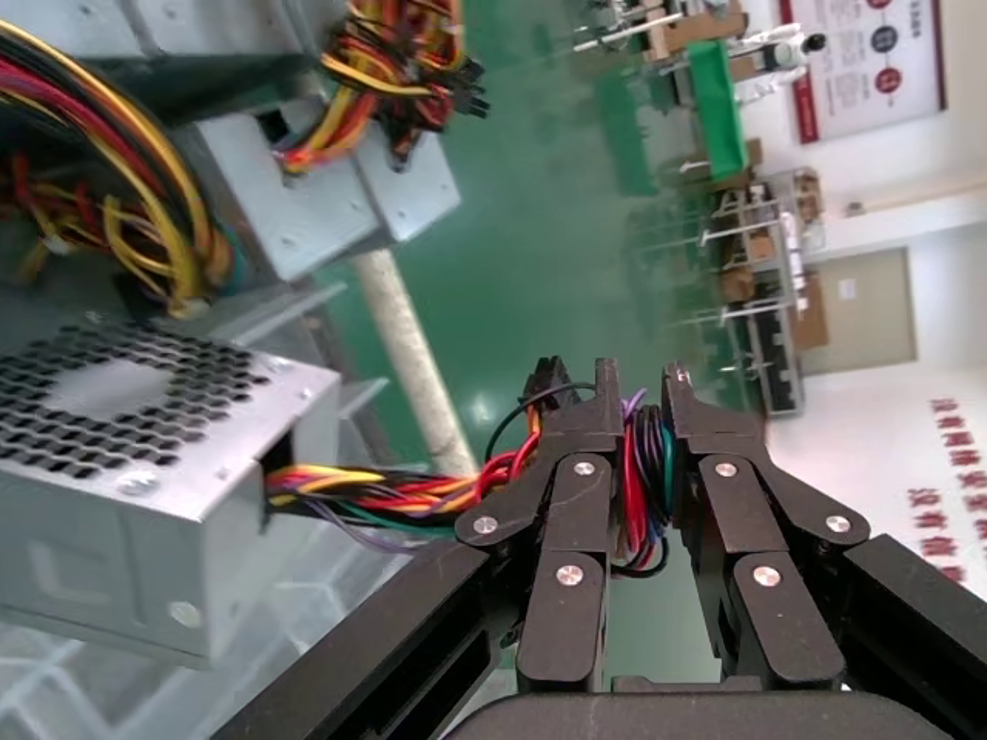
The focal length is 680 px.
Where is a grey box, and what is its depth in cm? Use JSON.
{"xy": [113, 427], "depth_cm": 19.7}
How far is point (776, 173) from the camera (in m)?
6.130
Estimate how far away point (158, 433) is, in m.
0.198
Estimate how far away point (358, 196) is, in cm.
32.2
